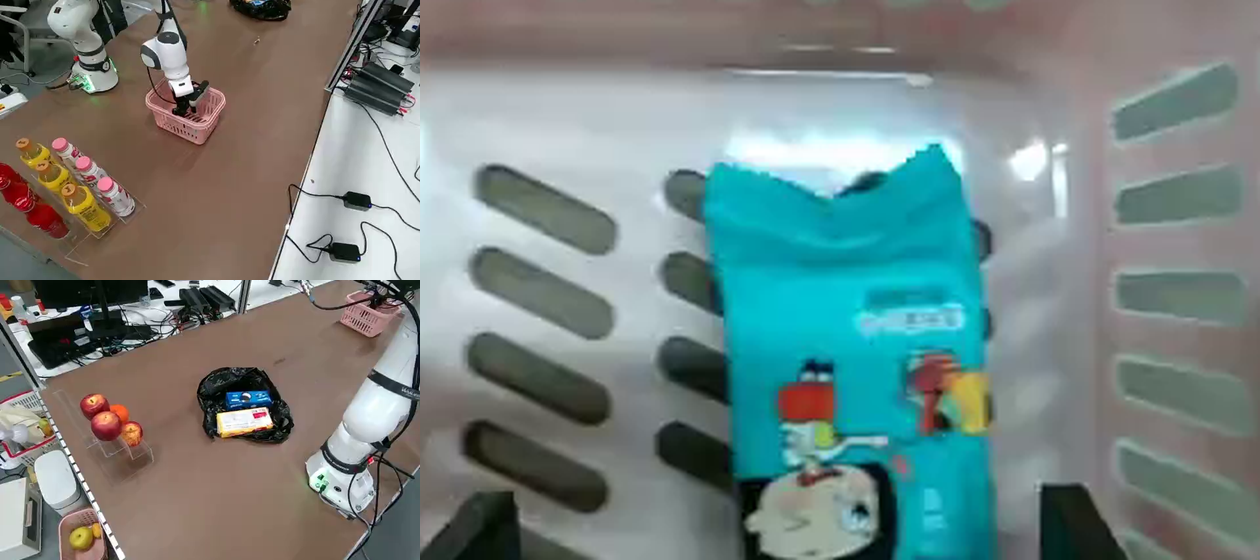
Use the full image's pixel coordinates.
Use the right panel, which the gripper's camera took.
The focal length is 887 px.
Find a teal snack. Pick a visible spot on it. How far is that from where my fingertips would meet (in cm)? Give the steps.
Where the fingertips would meet: pixel (788, 495), depth ≈ 15.6 cm
Teal snack: pixel (871, 408), depth ≈ 15.6 cm
Forward = object depth - fingertip depth = 15.6 - 15.6 = 0.0 cm
Right of the fingertips ≈ 1.5 cm
Down from the fingertips ≈ -1.5 cm
Total distance = sqrt(forward^2 + right^2 + down^2) = sqrt(0.0^2 + 1.5^2 + (-1.5)^2) = 2.1 cm
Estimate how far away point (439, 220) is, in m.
0.19
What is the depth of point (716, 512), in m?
0.19
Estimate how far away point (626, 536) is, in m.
0.19
